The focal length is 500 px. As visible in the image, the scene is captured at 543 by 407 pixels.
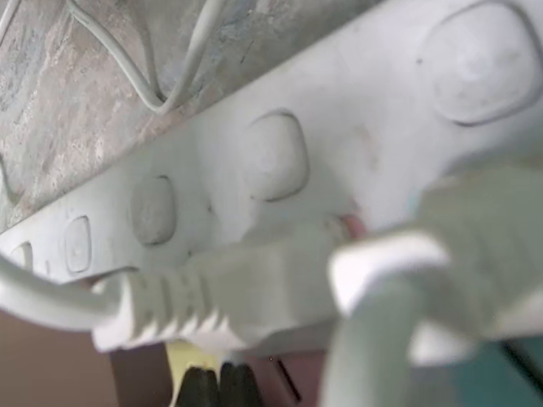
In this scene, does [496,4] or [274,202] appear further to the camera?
[274,202]

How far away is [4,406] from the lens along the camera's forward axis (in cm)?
8.7

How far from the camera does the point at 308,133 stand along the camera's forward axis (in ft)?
0.347

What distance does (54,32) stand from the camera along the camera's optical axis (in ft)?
0.804

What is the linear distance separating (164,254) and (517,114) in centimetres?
9.0

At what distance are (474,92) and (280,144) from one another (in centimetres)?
4.1

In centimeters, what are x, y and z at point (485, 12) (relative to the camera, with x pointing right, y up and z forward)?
(3.4, 2.9, 8.2)

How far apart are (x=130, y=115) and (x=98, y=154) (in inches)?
1.07

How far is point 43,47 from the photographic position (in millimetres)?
254

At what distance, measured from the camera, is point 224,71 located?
0.158 meters

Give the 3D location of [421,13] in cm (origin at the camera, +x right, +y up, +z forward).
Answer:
(2.7, 3.2, 8.9)

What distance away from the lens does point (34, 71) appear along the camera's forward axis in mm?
259

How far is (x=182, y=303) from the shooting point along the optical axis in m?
0.075

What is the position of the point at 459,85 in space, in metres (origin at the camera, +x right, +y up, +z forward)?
(0.031, 0.019, 0.085)

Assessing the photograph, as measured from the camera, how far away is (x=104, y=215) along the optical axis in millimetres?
154

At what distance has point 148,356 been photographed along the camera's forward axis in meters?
0.109

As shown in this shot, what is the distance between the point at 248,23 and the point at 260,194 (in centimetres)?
6.3

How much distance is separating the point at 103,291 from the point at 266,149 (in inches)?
2.06
